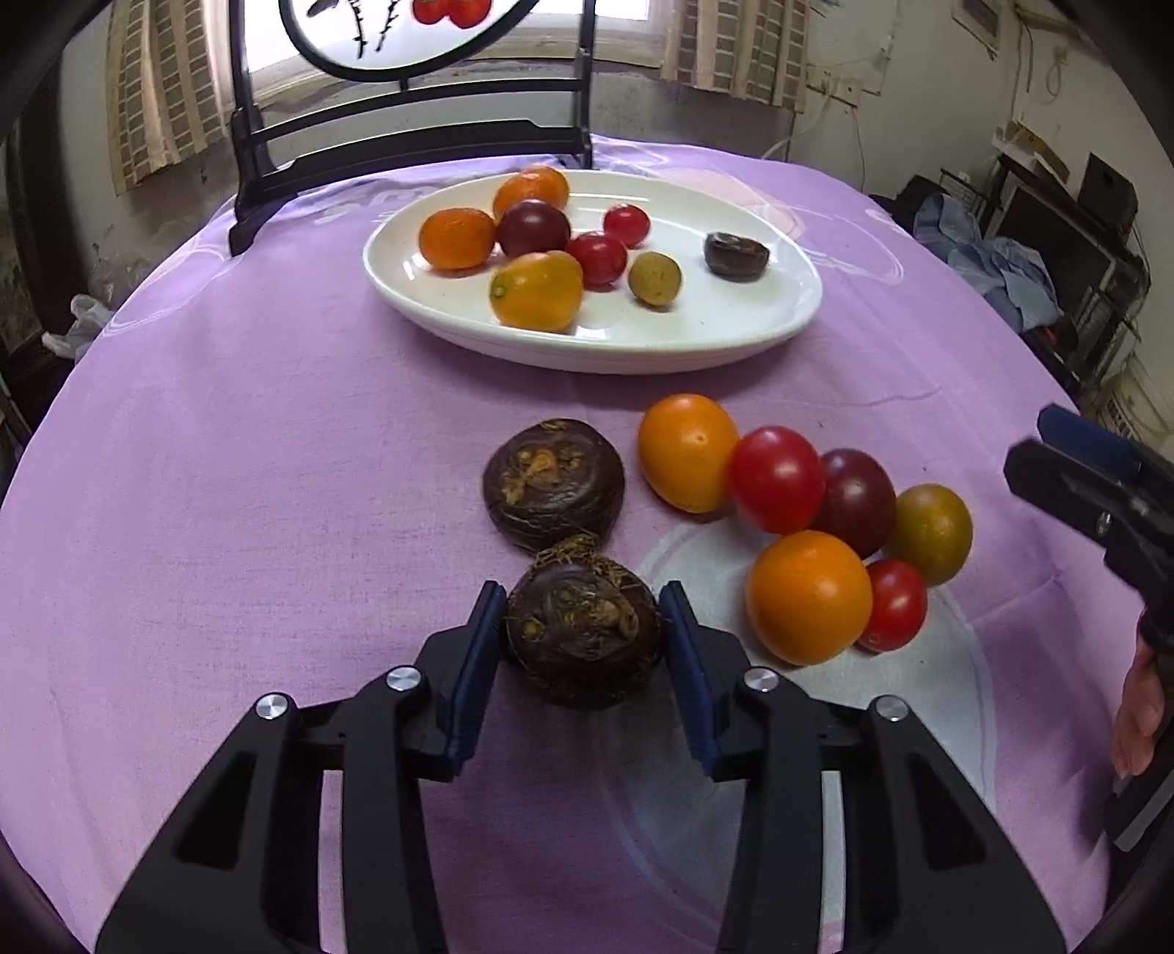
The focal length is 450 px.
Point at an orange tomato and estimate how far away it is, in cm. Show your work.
Position in the image: (687, 439)
Edge pixels: (675, 507), (695, 395)
Size in pixels = √((695 - 675)² + (507 - 395)²) = 114 px
Real size ≈ 3.6 cm
Distance from the camera = focal length · real size / size in pixels = 450 · 3.6 / 114 = 14.2 cm
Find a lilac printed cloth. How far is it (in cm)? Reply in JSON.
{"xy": [242, 505], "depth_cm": 13.8}
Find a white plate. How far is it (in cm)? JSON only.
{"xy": [719, 323], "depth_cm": 21.2}
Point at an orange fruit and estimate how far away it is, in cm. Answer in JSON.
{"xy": [808, 588], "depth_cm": 10.4}
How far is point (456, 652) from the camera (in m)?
0.09
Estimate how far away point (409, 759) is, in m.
0.06
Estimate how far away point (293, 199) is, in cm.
36.3
